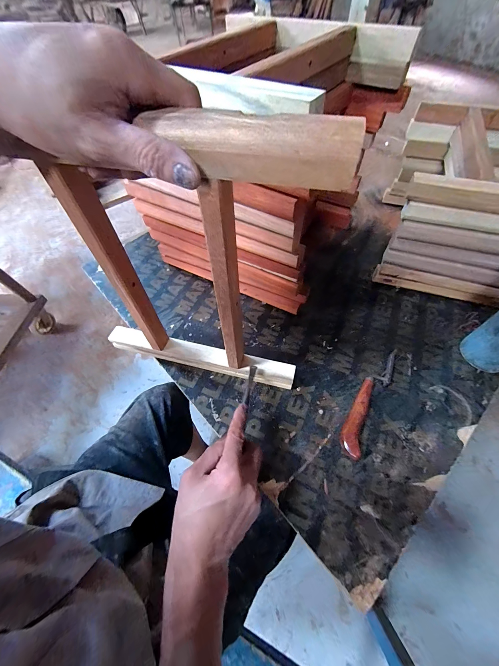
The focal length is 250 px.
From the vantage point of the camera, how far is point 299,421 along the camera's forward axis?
384 mm

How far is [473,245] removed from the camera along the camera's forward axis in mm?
382

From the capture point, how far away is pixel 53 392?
3.715ft

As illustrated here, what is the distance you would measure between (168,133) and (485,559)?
131.6 cm

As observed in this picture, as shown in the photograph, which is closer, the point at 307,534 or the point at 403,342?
the point at 307,534

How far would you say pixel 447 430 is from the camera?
366mm

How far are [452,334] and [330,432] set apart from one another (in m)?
0.296

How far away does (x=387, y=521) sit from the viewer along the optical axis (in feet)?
1.026

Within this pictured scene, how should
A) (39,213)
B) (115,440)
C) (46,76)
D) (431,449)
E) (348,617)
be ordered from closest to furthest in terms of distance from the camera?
1. (46,76)
2. (431,449)
3. (115,440)
4. (348,617)
5. (39,213)

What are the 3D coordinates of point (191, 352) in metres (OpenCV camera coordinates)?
(-0.097, 0.033, 0.420)

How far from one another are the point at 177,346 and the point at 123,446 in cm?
28.1

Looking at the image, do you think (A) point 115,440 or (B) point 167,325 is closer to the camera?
(B) point 167,325

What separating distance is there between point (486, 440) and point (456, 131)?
1.076 metres

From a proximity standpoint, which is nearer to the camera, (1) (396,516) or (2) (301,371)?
(1) (396,516)

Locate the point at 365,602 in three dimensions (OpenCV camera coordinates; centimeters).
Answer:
(12.8, 29.8, 27.7)

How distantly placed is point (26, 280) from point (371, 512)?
2029 mm

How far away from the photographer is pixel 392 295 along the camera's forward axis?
501 millimetres

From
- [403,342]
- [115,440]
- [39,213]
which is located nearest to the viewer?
[403,342]

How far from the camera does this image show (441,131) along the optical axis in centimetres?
50.6

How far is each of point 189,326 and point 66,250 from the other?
1.708 m

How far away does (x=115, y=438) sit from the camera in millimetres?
543

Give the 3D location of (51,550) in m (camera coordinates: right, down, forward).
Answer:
(-0.215, 0.236, 0.271)

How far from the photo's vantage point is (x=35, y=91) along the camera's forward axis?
0.430 ft
